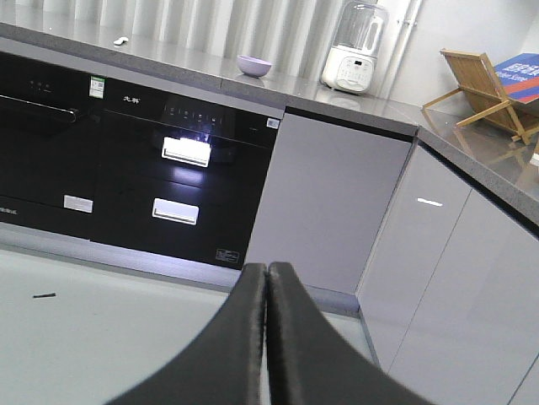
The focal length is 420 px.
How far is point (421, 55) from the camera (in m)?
1.896
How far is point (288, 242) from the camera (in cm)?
165.0
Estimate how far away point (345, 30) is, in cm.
183.4
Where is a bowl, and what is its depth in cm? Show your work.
Pixel: (253, 67)
Endpoints: (238, 63), (268, 71)
Size in pixels = sqrt((268 - 238)^2 + (71 - 63)^2) = 31 px
Real size: about 11.5 cm
Depth = focal length * real size / size in pixels = 420 * 11.5 / 31 = 155.8 cm
